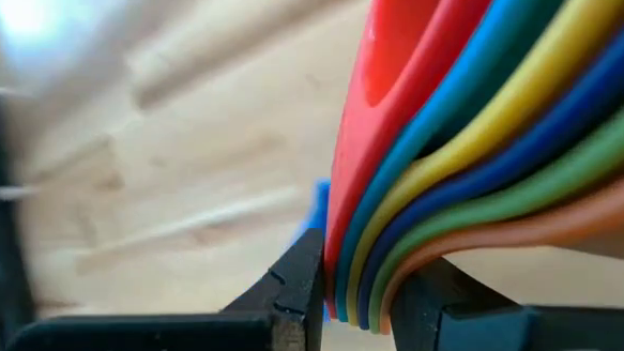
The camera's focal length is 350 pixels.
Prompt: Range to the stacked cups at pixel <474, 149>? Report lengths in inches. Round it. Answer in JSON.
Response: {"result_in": 2}

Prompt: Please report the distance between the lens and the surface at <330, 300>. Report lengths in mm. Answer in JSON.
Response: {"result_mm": 92}

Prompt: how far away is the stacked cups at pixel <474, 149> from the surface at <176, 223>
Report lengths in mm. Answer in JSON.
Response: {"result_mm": 230}

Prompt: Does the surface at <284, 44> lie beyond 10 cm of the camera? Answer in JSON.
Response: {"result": true}

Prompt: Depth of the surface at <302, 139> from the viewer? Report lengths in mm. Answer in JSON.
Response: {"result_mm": 192}

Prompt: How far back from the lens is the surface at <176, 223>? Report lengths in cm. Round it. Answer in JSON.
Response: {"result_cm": 25}

